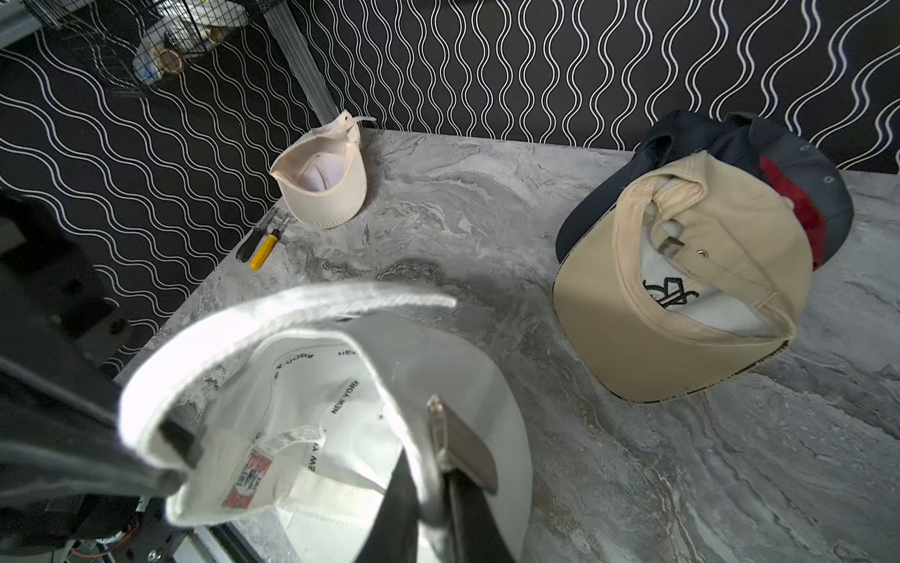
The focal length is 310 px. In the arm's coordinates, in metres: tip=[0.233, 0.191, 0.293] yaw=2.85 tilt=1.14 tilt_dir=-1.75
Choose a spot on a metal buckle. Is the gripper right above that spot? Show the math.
Metal buckle: at (457, 445)
Going straight down, the gripper lands at: (438, 455)
Gap right in the image ≈ 0.010 m
Gap up in the image ≈ -0.001 m
Image right, in the arm's axes = (cos(yaw), sin(yaw)) = (cos(2.85), sin(2.85)) = (-0.958, 0.287)
Image up, in the arm's axes = (-sin(yaw), cos(yaw)) = (-0.287, -0.958)
Move = gap right × image right + gap up × image up = 0.010 × (-0.958, 0.287) + (-0.001) × (-0.287, -0.958) = (-0.009, 0.004) m
Target = tip + move = (0.233, 0.191) + (-0.009, 0.004) = (0.224, 0.195) m
Length of the move = √((-0.009)² + 0.004²) = 0.010 m
Lined up (within 0.02 m)? 0.010 < 0.02, so yes
